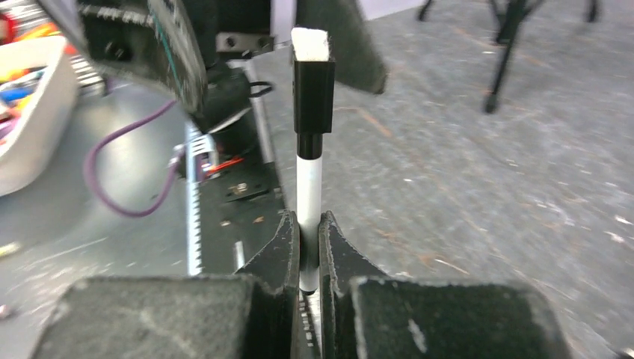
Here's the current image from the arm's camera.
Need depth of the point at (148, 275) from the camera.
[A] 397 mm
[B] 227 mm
[A]

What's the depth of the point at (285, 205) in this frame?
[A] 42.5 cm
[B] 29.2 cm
[A]

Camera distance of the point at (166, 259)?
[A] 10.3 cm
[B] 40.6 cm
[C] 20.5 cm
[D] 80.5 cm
[B]

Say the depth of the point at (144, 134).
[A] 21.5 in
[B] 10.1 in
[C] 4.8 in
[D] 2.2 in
[A]

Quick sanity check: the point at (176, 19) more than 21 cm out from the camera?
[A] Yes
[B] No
[B]

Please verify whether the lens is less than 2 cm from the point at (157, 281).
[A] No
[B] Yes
[A]

